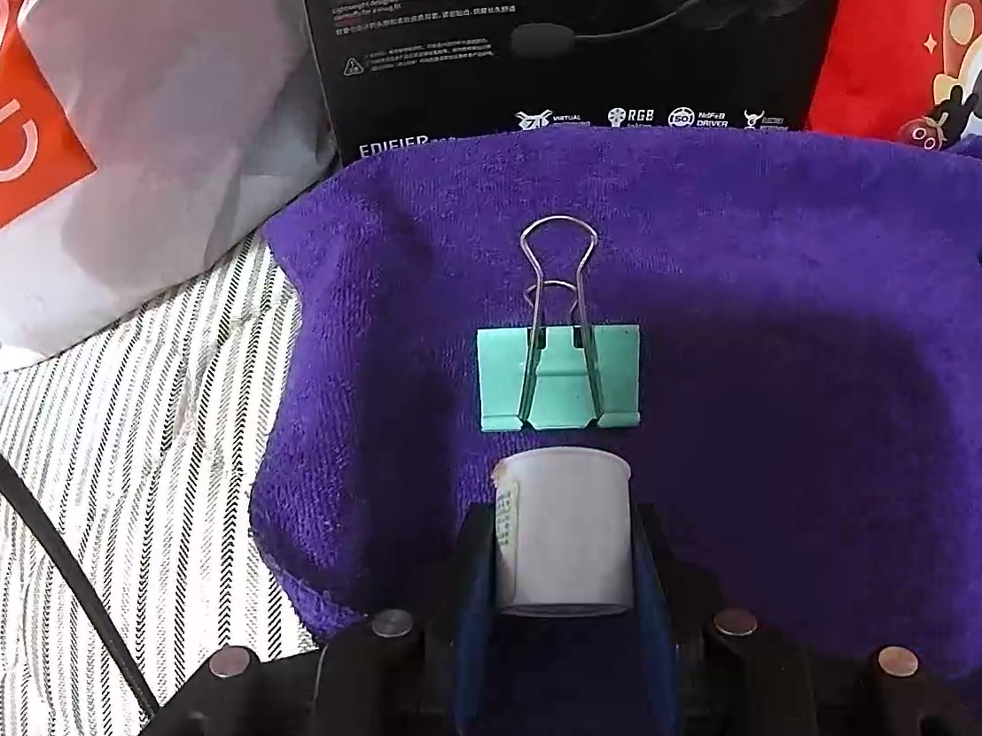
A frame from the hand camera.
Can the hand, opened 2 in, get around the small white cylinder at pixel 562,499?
yes
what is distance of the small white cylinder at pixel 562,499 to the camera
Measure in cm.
roughly 10 cm
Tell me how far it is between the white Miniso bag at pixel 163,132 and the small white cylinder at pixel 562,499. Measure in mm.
roughly 161 mm
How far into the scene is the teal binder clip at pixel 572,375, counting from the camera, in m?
roughly 0.14 m
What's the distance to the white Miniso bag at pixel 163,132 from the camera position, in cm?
roughly 12 cm
